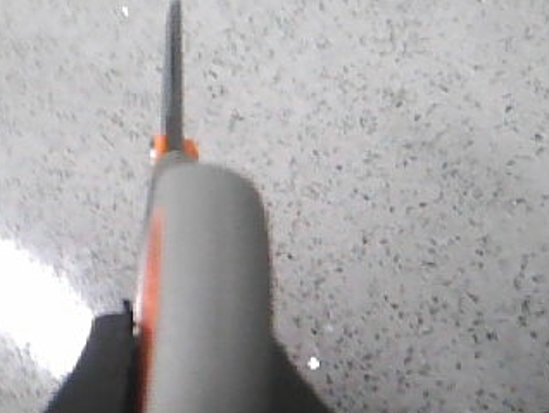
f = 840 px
which is deeper point <359, 251> or point <164, 410>
Point <359, 251>
what depth is point <208, 260> at
0.077m
What's the camera's distance to point <335, 394>?
0.300m
I need to know: is point <361, 294> over 0.2m from the camera?
Yep
If I'm looking through this camera, how far away is point <189, 149>?
0.159m
What's the distance to point <254, 280> from the camera position?
0.077m
Next, the distance between point <359, 251> and point <208, 260>.
0.246m
